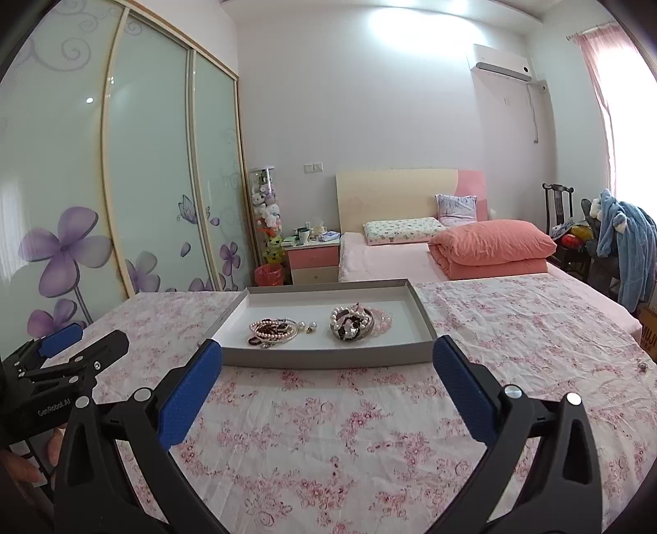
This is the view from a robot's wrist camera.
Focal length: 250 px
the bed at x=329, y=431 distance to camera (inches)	8.3
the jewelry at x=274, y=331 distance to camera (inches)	15.5
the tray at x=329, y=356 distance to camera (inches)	11.6
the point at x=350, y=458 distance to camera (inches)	7.0
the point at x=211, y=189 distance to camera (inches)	67.6
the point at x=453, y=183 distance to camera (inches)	83.6
